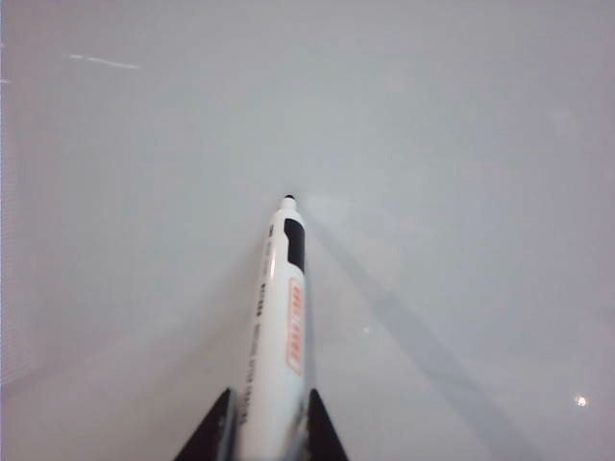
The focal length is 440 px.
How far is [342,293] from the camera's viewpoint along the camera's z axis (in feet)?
0.669

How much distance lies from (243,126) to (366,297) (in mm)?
107

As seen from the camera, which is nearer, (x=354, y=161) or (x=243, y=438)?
(x=243, y=438)

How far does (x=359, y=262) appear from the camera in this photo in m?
0.205

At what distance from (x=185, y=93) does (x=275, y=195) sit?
0.253 feet

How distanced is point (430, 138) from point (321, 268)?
0.269 feet

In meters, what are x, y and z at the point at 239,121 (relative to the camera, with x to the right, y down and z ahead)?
(-0.038, -0.056, 0.226)

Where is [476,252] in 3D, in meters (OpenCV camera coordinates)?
(0.076, 0.011, 0.203)

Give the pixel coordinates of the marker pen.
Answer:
(280,336)

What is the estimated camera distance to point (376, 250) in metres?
0.205

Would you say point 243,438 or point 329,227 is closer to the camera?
point 243,438

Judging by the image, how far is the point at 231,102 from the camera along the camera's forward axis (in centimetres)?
22.9

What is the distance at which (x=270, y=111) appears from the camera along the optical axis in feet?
0.736

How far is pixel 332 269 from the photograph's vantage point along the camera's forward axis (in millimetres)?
206

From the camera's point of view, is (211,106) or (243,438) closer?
(243,438)

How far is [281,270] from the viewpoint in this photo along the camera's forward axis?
162mm

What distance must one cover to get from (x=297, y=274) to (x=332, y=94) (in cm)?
10.4

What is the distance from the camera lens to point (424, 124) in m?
0.213
